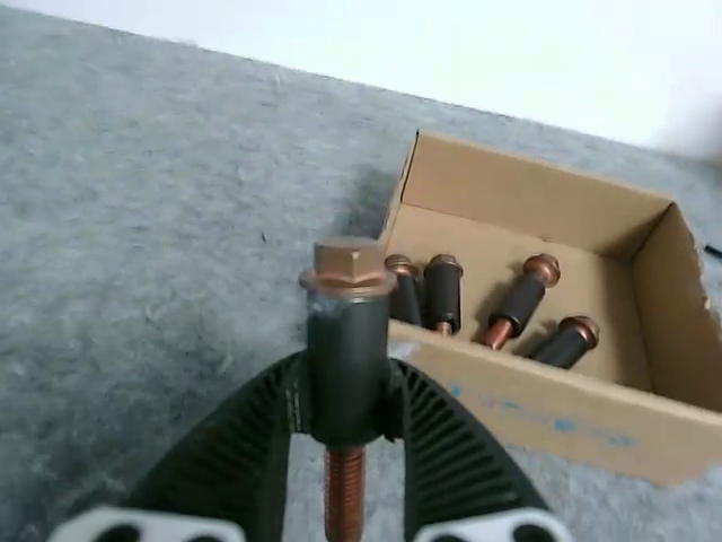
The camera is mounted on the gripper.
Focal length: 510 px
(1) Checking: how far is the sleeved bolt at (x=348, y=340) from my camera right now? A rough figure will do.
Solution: 0.11 m
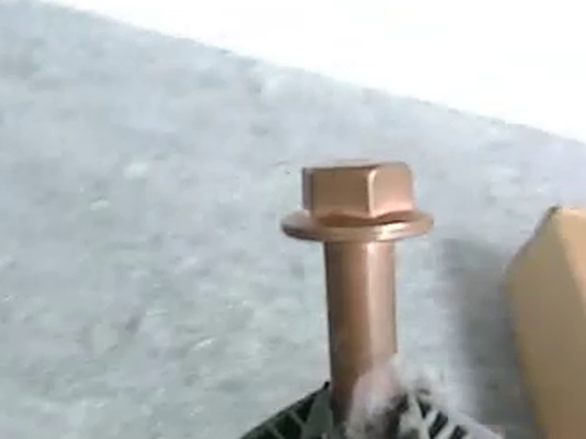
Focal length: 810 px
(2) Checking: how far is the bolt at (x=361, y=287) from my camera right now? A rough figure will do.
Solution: 0.11 m
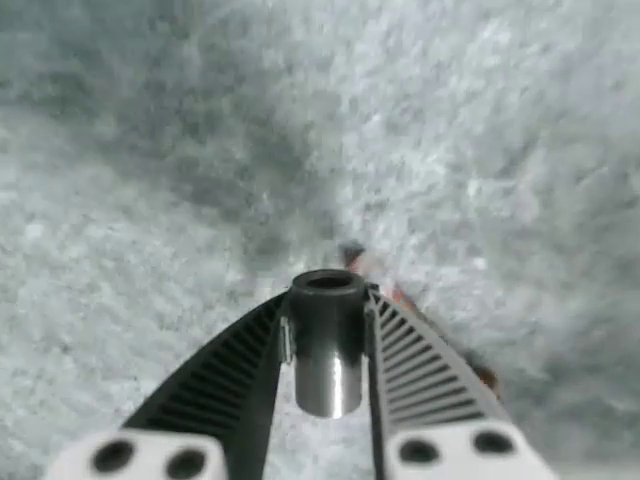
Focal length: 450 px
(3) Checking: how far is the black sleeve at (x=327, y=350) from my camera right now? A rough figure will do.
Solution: 0.11 m
